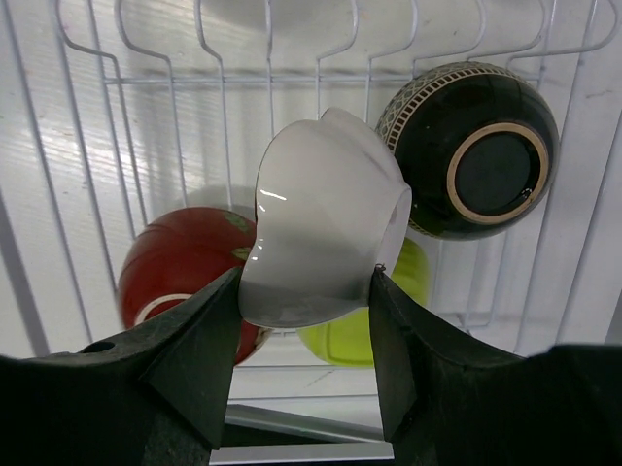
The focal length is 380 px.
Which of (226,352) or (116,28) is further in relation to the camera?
(116,28)

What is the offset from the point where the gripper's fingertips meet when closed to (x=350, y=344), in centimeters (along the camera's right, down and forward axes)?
(2.7, 5.8, 10.7)

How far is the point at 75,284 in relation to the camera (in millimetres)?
305

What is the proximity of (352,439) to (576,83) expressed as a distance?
36.0 cm

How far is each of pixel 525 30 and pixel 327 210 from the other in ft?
0.72

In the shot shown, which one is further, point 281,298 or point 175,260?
point 175,260

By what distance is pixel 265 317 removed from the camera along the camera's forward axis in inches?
5.45

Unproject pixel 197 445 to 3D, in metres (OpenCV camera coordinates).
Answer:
(-0.031, 0.054, 0.096)

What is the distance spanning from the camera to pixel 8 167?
10.69 inches

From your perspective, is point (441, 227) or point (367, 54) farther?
point (367, 54)

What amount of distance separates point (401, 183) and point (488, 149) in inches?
3.04

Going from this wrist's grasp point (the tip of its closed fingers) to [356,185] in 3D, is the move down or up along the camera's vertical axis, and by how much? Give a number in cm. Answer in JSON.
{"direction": "up", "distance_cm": 3.4}

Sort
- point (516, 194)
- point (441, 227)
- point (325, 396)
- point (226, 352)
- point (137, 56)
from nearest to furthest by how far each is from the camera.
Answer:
point (226, 352) → point (516, 194) → point (441, 227) → point (137, 56) → point (325, 396)

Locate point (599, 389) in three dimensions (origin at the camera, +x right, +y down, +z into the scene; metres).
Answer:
(0.023, 0.013, 0.032)

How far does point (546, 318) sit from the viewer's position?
33.0 centimetres

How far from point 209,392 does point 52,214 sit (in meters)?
0.25

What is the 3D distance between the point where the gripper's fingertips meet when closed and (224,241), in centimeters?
10.2

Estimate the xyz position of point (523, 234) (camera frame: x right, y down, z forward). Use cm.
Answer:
(16.2, 0.3, 30.1)

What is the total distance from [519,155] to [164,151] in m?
0.23

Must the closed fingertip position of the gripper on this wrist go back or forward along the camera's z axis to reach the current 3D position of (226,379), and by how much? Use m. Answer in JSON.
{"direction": "back", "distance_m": 0.025}

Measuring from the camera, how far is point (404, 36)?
9.78 inches

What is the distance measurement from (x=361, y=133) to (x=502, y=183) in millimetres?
98

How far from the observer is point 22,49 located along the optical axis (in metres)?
0.24

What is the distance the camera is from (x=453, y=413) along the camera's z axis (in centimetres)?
5.7

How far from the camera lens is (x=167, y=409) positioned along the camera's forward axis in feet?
0.26

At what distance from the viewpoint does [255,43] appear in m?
0.25

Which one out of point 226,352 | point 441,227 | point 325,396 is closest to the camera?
point 226,352
